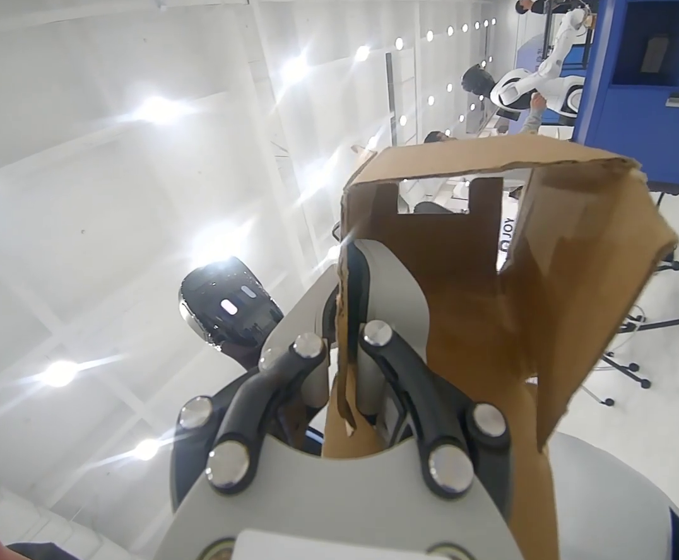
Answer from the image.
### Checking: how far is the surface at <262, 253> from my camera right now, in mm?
Approximately 4479 millimetres.

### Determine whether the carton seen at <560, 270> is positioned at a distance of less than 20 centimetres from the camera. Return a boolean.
True

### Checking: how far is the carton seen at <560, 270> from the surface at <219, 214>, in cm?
About 422.6 centimetres apart.

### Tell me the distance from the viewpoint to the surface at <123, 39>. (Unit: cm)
The camera is 272.4 centimetres from the surface at <123, 39>.

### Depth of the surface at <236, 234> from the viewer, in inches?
163.6 inches.

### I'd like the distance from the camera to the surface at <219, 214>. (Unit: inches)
Somewhere near 154.4 inches.

